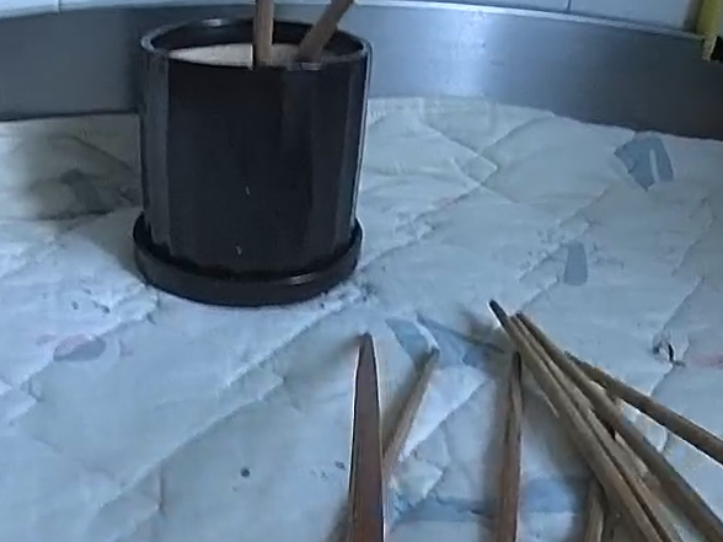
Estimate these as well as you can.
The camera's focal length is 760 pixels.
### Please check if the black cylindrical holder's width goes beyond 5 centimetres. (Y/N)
Y

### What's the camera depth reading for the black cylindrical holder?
30.0 centimetres

